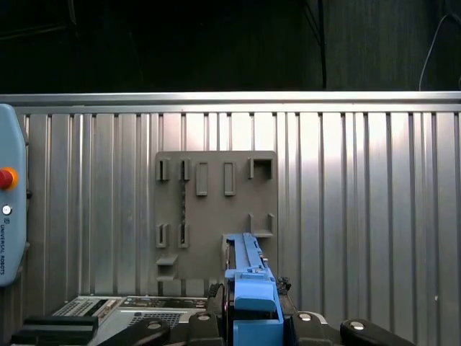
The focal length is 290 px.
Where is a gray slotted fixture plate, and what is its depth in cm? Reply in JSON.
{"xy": [231, 185], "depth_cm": 47.2}
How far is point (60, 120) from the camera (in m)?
0.494
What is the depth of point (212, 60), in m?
1.271
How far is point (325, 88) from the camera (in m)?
1.242
